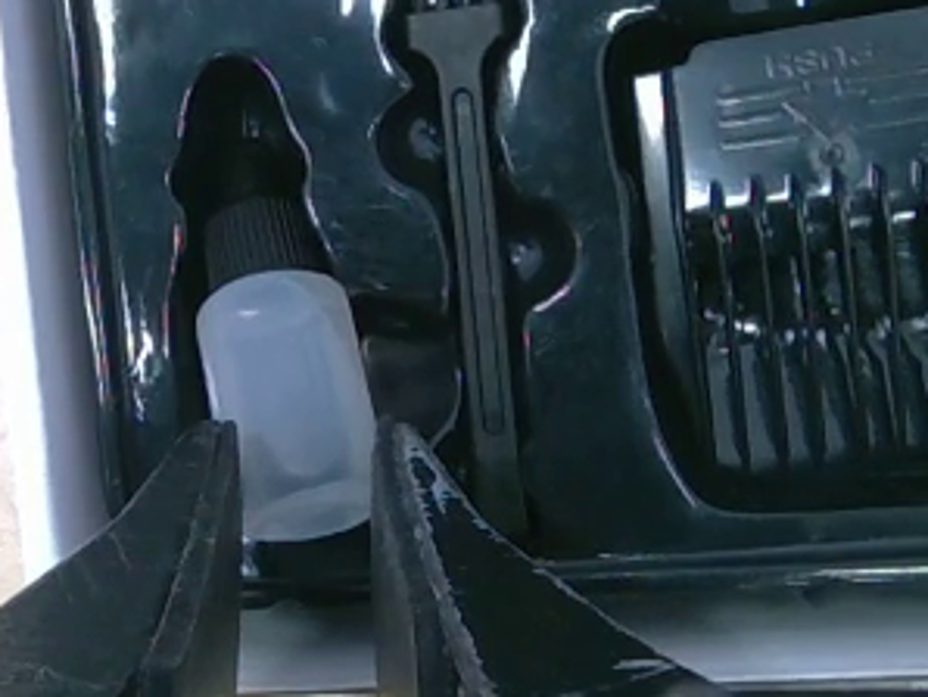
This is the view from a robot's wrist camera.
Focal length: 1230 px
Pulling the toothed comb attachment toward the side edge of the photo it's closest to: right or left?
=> Right
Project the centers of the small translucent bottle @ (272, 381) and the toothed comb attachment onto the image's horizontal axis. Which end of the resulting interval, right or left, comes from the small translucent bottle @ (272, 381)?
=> Left
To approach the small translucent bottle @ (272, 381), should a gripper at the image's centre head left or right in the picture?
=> Left
